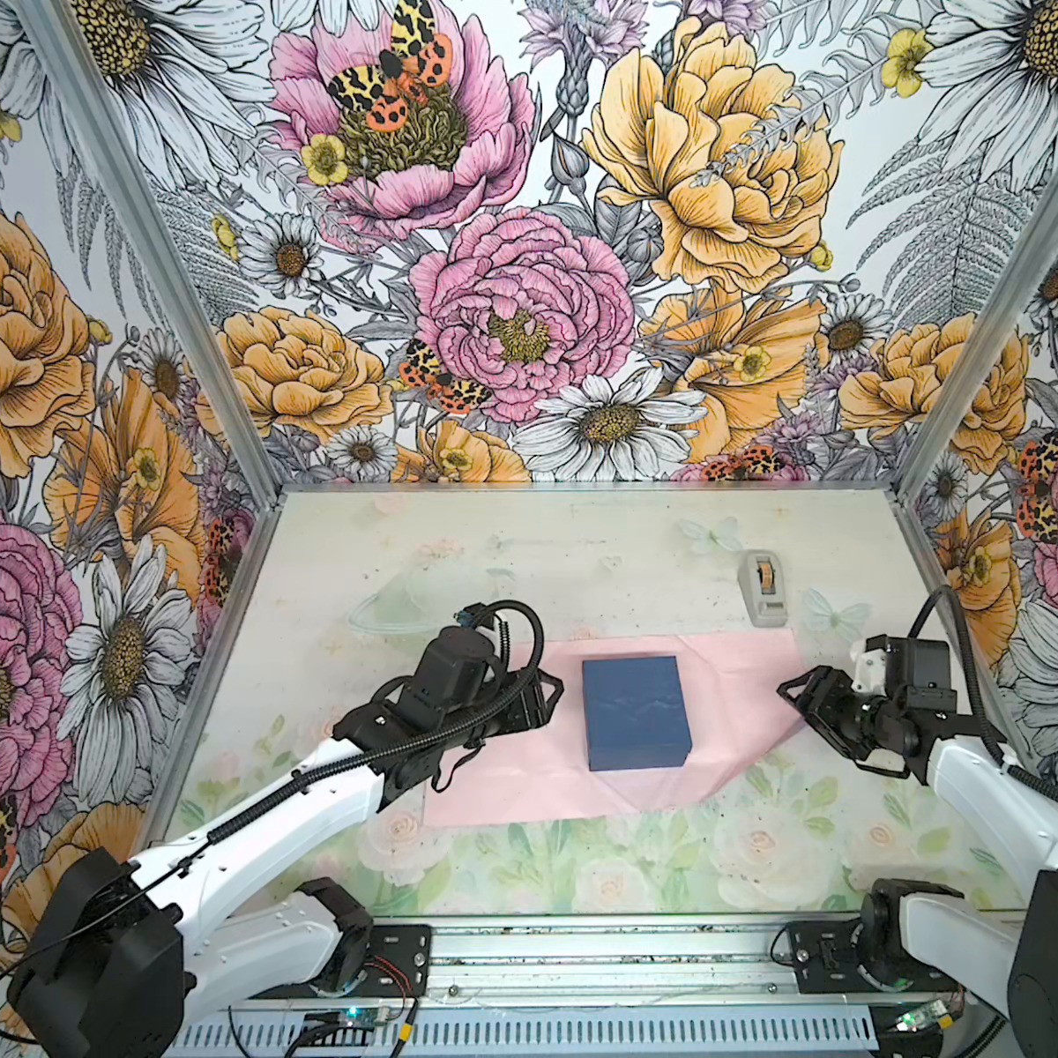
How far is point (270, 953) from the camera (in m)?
0.557
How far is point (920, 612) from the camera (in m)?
0.789
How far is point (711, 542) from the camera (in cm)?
117.1
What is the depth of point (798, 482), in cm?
130.3
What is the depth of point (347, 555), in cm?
114.7
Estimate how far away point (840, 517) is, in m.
1.234
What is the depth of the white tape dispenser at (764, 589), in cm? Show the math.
Physical size ~ 13.2 cm
Edges: (764, 549), (764, 629)
Apparent size = 629 - 549 = 80 px
Focal length ~ 670 px
Distance = focal length * physical size / apparent size = 670 * 13.2 / 80 = 110.5 cm
